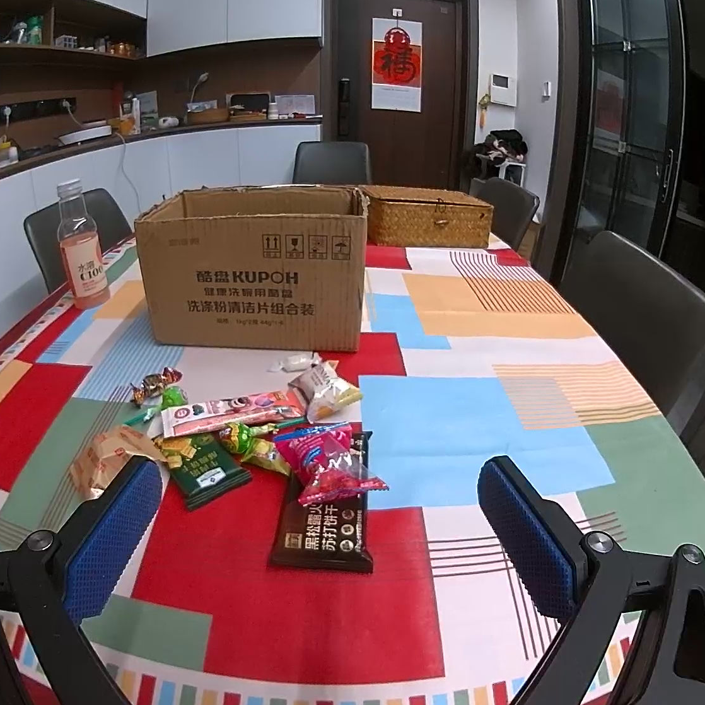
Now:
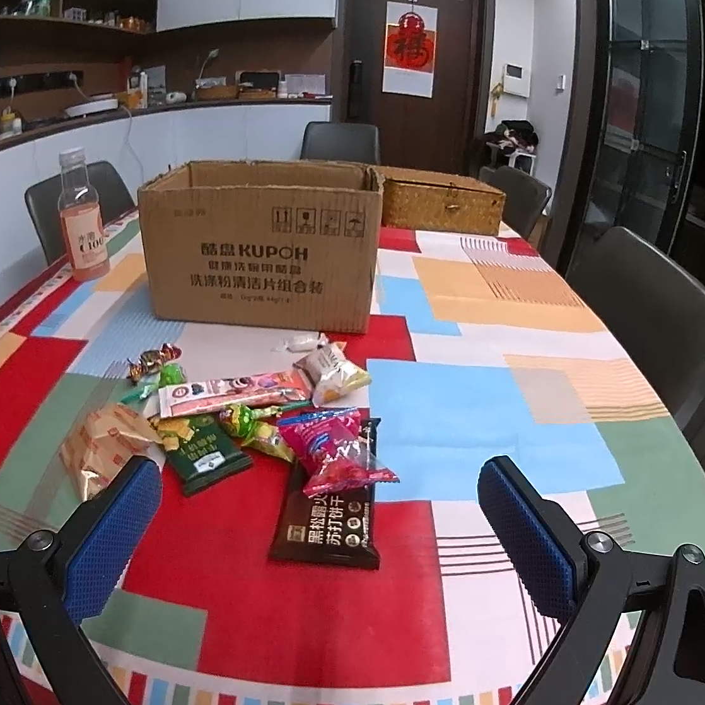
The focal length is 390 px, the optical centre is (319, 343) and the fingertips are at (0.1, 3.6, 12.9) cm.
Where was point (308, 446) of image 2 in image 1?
[302, 459]
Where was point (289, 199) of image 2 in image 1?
[277, 226]
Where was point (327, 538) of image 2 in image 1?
[323, 544]
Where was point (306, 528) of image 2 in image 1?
[303, 536]
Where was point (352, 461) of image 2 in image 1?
[344, 472]
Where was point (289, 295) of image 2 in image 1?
[282, 317]
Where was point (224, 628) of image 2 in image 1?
[227, 631]
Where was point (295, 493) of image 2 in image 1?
[292, 503]
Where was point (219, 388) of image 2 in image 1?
[218, 408]
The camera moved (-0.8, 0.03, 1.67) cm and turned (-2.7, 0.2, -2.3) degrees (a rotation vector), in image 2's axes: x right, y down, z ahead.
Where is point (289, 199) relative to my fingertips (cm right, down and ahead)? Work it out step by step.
Same point in image 1: (277, 226)
Lens distortion: small
Without the rotation = (277, 226) rotated by (2.7, -0.2, 2.3) degrees = (280, 204)
Disparity in x = 280 − 289 = -9 px, too small to triangulate
Depth ≈ 31.8 cm
Right of the camera ≈ -2.6 cm
Down from the camera ≈ -12.3 cm
Offset = (right, down, depth) − fingertips = (-2.6, -12.3, 31.8) − (0.1, 3.6, 12.9) = (-2.7, -15.9, 18.9) cm
Between the fingers? no
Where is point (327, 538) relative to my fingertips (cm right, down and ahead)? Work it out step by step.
Same point in image 1: (323, 544)
Lens distortion: too large to triangulate
Depth ≈ 20.5 cm
Right of the camera ≈ 0.5 cm
Down from the camera ≈ 11.3 cm
Offset = (right, down, depth) − fingertips = (0.5, 11.3, 20.5) − (0.1, 3.6, 12.9) = (0.4, 7.7, 7.6) cm
Between the fingers? no
